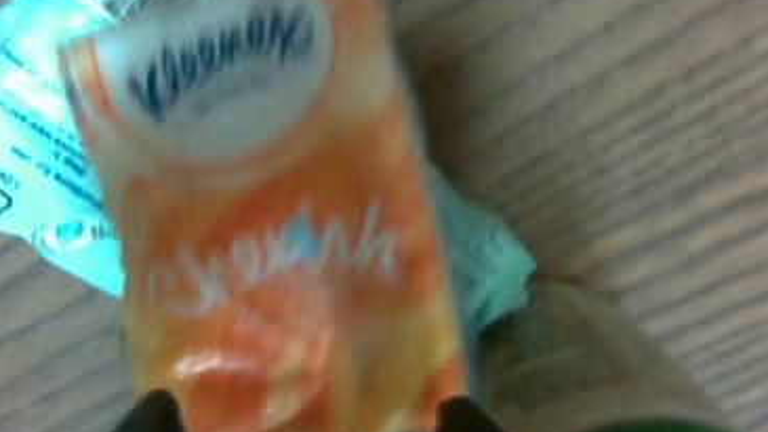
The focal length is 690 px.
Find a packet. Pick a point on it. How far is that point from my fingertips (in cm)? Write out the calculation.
Where the fingertips would meet: pixel (327, 429), depth ≈ 9.5 cm
Packet: pixel (243, 108), depth ≈ 10.0 cm
Ahead = object depth − fingertip depth = 10.0 − 9.5 = 0.5 cm
Right of the fingertips ≈ -1.2 cm
Down from the fingertips ≈ -4.5 cm
Total distance = √(ahead² + right² + down²) = √(0.5² + (-1.2)² + (-4.5)²) = 4.7 cm
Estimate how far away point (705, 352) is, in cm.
17.8
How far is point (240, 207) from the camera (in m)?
0.10
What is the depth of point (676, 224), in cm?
16.8
